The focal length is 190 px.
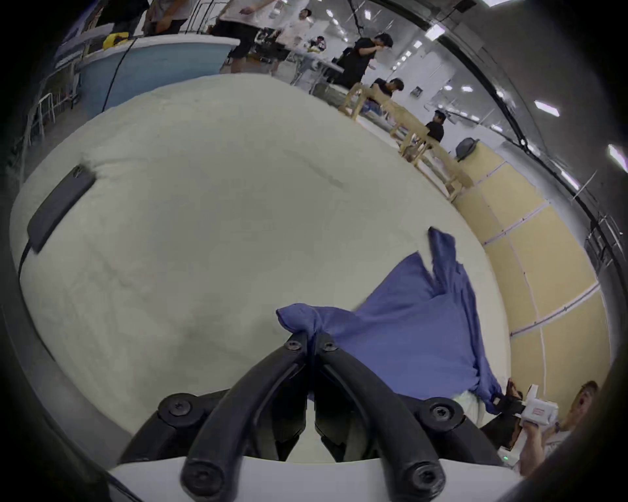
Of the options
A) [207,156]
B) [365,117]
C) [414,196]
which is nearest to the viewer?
[207,156]

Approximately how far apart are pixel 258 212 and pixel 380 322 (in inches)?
8.88

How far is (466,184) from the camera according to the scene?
3.602 ft

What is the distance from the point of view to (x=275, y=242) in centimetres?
22.7

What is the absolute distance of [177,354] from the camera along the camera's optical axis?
0.393ft

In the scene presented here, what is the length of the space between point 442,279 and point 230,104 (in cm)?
68.8

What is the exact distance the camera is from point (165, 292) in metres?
0.139

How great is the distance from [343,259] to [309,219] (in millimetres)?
77

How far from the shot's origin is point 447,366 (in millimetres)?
233

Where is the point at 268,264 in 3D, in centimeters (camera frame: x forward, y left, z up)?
(20.8, 5.2, -1.5)

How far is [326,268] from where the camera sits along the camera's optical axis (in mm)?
245

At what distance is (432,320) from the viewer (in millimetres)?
277

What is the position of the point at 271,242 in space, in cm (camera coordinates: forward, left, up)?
(22.4, 5.2, 1.1)

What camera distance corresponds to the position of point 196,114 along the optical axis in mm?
277

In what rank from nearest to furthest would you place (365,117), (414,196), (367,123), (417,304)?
(417,304) → (414,196) → (367,123) → (365,117)

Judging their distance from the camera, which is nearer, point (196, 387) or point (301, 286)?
point (196, 387)

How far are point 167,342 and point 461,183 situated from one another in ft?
5.692

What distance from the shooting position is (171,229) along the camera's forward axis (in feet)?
0.553

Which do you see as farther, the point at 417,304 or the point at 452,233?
the point at 452,233

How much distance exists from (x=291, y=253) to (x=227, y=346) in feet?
0.429

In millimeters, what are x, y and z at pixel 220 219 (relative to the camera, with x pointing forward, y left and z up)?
(205, 113, 39)

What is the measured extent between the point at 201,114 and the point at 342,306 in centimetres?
46.6

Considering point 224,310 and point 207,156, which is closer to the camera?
point 224,310
